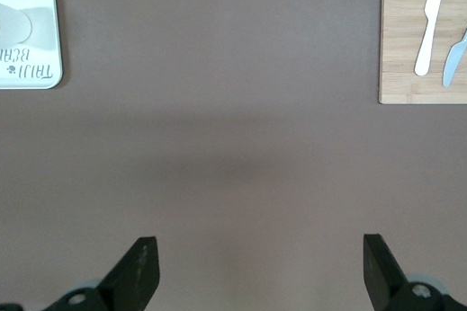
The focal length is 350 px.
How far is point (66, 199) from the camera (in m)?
0.652
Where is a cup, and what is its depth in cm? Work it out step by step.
Pixel: (13, 25)
Opposite edges: (12, 8), (12, 45)
Size in the image = 45 - 8 = 37 px
True size ≈ 6.4 cm
Distance = focal length · true size / size in the image = 350 · 6.4 / 37 = 60.5 cm
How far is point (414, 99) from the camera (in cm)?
59.8
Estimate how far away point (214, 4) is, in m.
0.599
